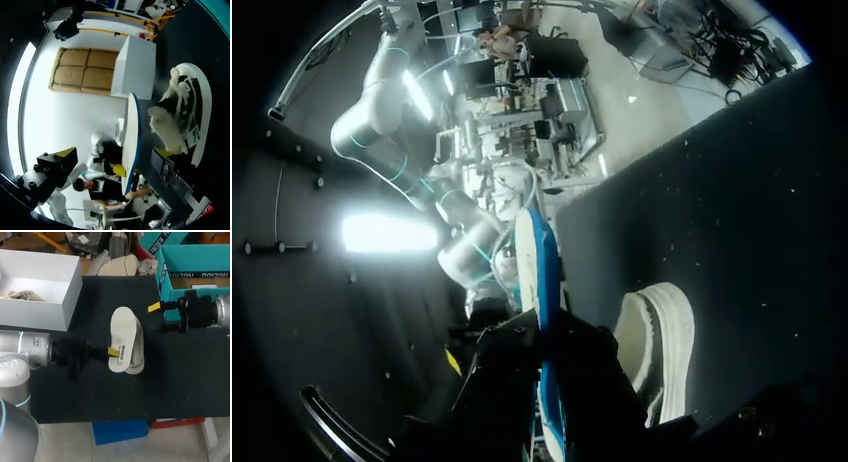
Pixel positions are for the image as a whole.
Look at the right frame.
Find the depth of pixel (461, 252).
0.416 m
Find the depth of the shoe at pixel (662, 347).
0.146 m
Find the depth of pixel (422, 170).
0.551 m
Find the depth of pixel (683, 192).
0.145 m
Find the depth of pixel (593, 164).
1.944 m
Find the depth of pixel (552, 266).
0.098 m
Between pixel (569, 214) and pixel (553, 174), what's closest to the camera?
pixel (569, 214)
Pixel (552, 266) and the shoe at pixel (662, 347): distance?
0.143 m
